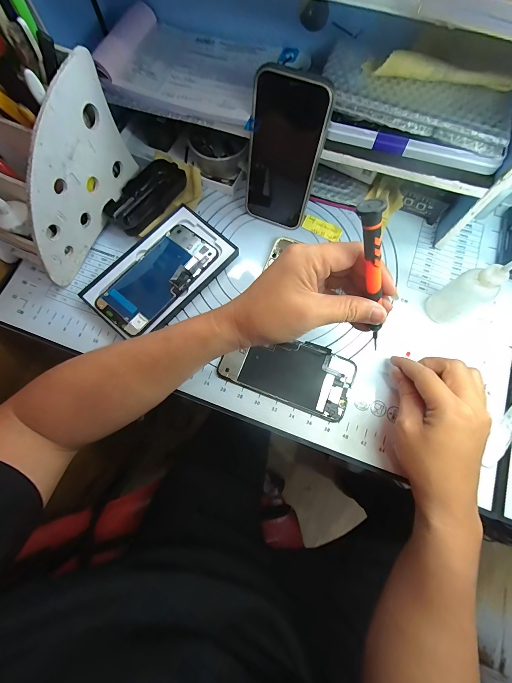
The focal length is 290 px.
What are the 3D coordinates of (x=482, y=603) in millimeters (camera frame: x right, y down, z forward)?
(689, 798, 889)

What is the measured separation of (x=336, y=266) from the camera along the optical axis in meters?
0.222

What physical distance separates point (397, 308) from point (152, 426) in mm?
797

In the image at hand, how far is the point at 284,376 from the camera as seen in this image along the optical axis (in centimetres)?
32.6

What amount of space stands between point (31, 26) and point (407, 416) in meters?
0.442

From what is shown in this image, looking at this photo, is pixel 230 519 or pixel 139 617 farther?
pixel 230 519

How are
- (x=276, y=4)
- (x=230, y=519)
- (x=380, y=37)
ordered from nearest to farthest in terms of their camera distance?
(x=380, y=37) → (x=276, y=4) → (x=230, y=519)

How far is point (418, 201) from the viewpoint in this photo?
1.157ft

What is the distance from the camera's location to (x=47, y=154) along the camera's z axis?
26.7 cm

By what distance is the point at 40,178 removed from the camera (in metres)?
0.270

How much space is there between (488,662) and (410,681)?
1.039 meters

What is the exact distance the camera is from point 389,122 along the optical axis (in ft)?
0.875

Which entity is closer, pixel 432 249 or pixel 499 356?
pixel 499 356

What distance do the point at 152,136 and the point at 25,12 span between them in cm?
18.7

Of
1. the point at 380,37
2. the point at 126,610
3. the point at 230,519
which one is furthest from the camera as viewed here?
the point at 230,519

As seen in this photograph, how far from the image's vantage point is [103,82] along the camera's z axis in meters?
0.299

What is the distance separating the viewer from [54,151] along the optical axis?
0.272 meters

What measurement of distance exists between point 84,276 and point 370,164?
35.0 centimetres

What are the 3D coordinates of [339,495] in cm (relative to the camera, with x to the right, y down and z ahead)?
(27.2, 50.1, 95.2)

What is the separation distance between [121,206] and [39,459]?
0.976ft

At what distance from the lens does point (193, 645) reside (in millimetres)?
230

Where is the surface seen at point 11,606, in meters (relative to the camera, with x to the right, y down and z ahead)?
(-0.160, 0.173, 0.191)

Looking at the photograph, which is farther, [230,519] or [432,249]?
[230,519]
